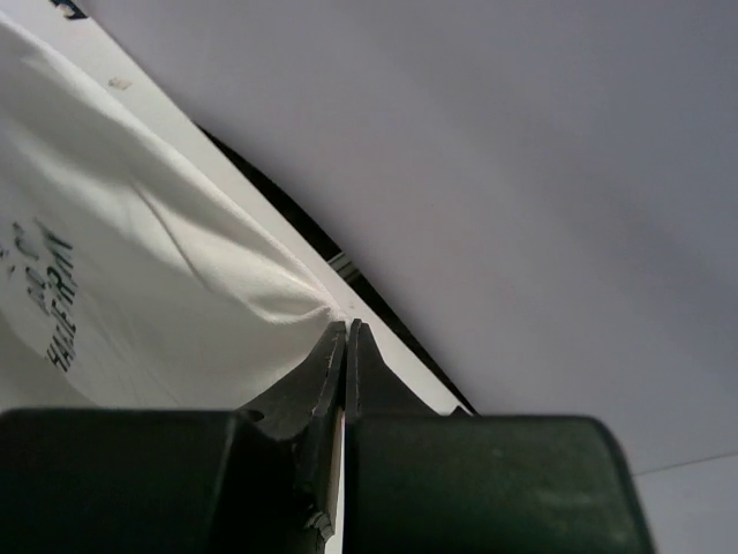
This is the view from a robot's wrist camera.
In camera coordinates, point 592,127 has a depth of 0.392 m.
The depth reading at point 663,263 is 0.407 m.
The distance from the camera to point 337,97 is 0.565 m.
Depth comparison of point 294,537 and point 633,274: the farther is point 633,274.
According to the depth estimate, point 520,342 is 0.559 m from the camera.
